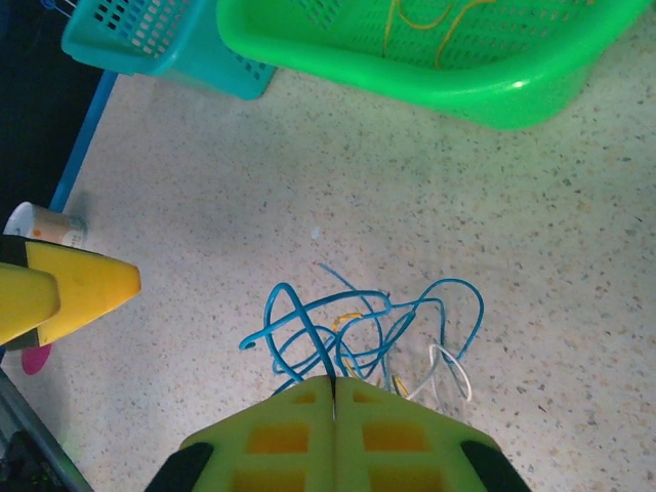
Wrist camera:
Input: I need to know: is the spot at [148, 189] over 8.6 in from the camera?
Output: Yes.
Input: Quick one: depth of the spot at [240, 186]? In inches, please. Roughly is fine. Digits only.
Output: 14
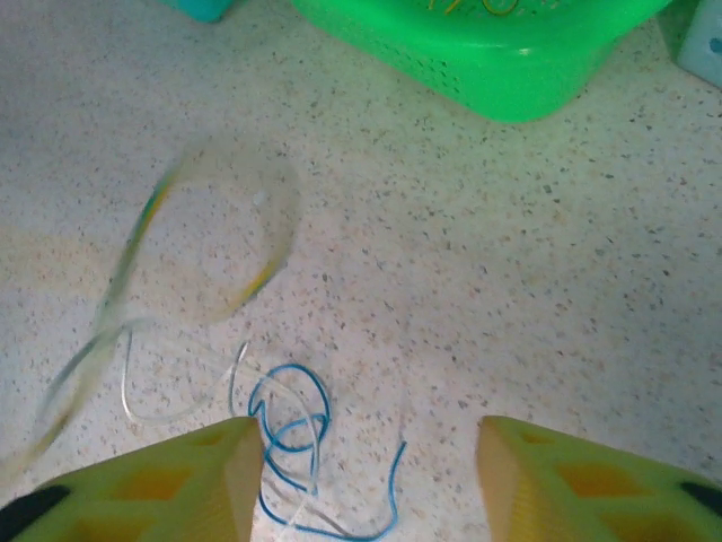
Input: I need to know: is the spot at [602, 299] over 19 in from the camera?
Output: No.
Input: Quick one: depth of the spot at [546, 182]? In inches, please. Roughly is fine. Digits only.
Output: 9
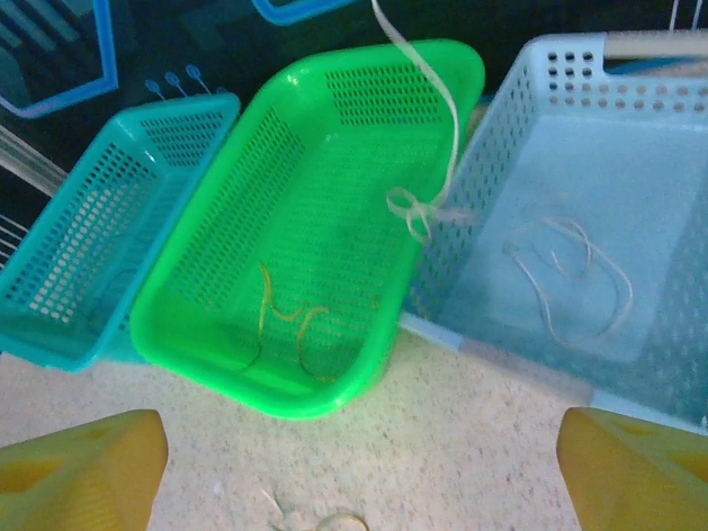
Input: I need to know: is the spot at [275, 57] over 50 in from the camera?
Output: No.
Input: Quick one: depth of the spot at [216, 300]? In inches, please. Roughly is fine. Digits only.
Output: 19
